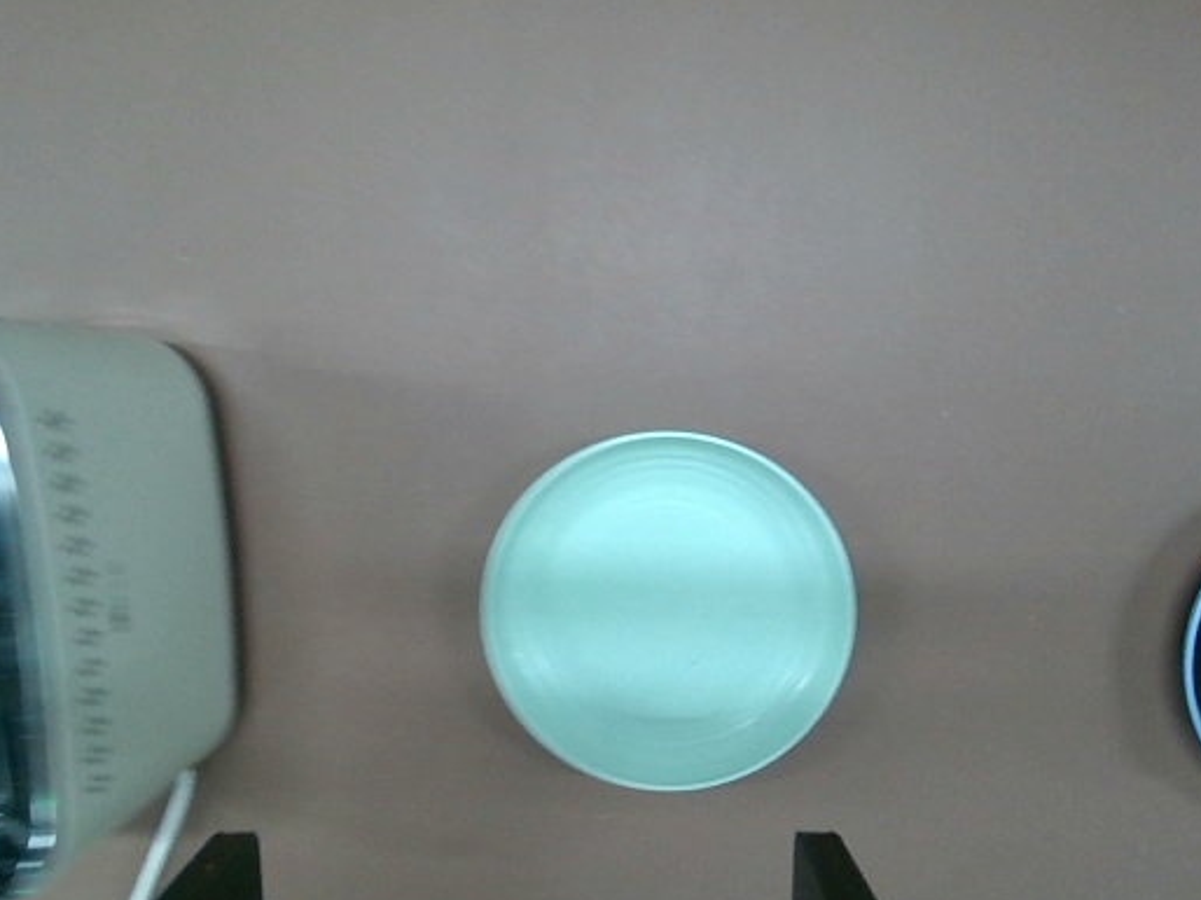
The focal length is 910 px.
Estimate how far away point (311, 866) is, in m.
0.552
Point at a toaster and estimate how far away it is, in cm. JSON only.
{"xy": [36, 634], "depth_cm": 35.7}
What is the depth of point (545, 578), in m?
0.508
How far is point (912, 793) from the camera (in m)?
0.513
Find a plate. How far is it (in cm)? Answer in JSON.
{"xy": [669, 583], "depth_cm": 50.4}
